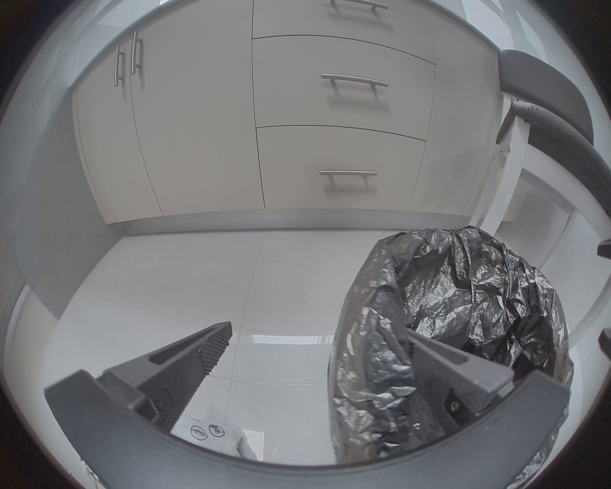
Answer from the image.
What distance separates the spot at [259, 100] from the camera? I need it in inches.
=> Somewhere near 11 in.
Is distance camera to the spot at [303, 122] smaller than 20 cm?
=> no
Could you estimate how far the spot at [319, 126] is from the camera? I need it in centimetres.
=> Estimated at 34 cm.
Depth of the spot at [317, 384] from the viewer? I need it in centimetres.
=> 22 cm from the camera.
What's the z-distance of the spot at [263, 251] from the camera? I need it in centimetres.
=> Around 49 cm.
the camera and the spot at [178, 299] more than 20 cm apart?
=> yes
